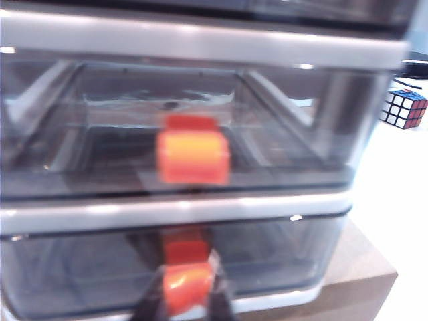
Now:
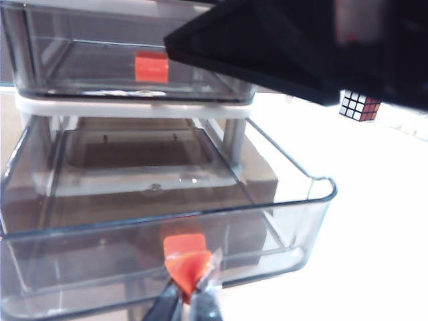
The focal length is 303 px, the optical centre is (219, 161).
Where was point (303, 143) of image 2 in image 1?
hidden
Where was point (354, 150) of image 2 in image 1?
[406, 168]
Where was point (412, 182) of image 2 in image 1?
out of view
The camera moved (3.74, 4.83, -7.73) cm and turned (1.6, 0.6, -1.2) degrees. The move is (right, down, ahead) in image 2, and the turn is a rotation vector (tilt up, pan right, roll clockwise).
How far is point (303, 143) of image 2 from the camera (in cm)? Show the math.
In image 1: hidden, so can't triangulate
Estimated depth: about 54.7 cm
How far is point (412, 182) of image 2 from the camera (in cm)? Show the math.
In image 1: out of view, so can't triangulate
Estimated depth: about 45.9 cm
